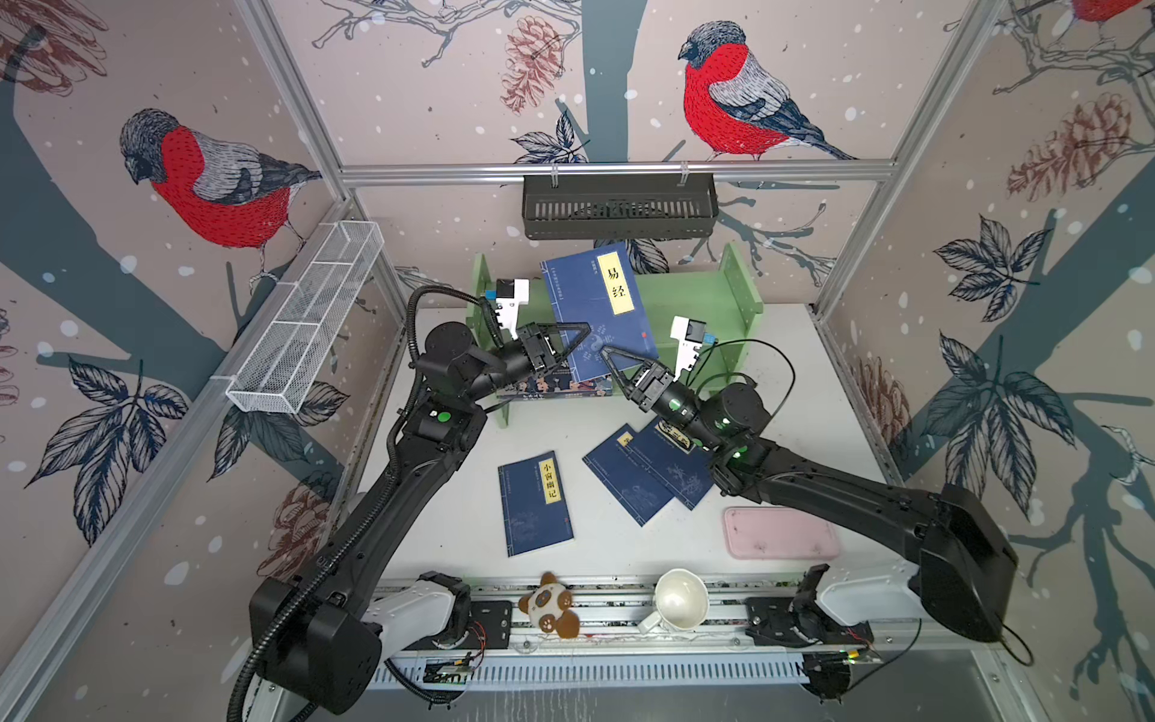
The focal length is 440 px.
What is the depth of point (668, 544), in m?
0.829
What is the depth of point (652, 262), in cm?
116.4
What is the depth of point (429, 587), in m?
0.633
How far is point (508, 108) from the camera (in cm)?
87.3
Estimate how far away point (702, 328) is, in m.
0.606
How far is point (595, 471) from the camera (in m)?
0.921
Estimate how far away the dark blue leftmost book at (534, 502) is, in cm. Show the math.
True size ~ 12.9 cm
Opposite edges: (502, 510), (565, 495)
Size in pixels = sqrt((565 - 502)**2 + (510 - 495)**2) = 65 px
Depth = focal length * true size / size in pixels = 440 * 12.9 / 65 = 87.3 cm
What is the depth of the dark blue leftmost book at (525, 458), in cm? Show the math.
True size ~ 12.2 cm
Opposite edges: (497, 467), (553, 449)
Size in pixels = sqrt((553 - 497)**2 + (467 - 449)**2) = 59 px
Depth = focal length * true size / size in pixels = 440 * 12.2 / 59 = 91.0 cm
